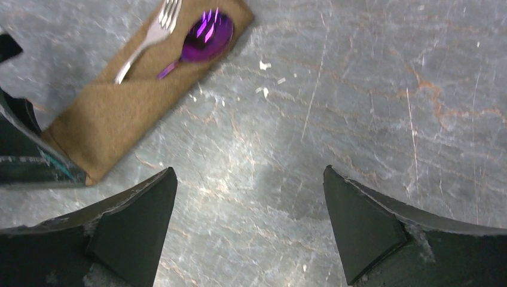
What's the left-right separation from the fingertips to the napkin located at x=115, y=110 in inches? Round it. Don't use digits.
=> five inches to the left
Check the distance from my fingertips to the purple spoon located at x=208, y=38. (in inches) Round it. Don't use digits.
=> six inches
What's the approach distance from the fingertips to the silver fork located at x=162, y=26 in inches? Round it. Don't use digits.
=> seven inches
teleop check: sideways distance from claw to the silver fork located at x=162, y=26 in inches? Round it. Don't use digits.
=> three inches to the left
